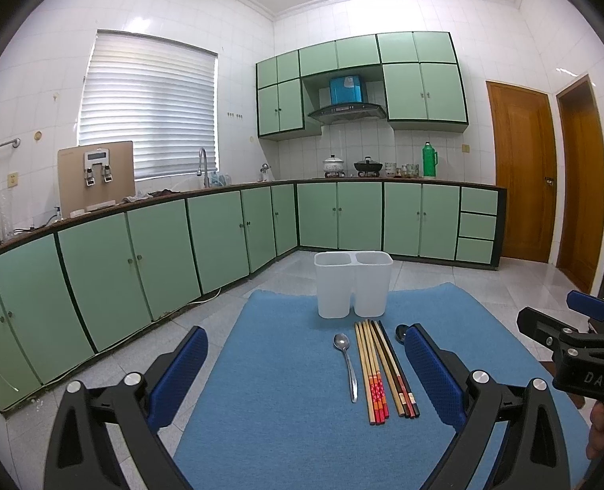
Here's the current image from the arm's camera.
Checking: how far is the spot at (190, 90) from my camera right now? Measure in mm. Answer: 1804 mm
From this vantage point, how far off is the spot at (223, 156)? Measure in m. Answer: 2.322 m
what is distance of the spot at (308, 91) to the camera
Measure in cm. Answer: 242.5 cm
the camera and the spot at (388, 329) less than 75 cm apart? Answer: yep
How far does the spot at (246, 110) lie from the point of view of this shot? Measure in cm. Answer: 250.1 cm
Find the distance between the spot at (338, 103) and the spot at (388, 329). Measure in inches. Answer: 92.3 in
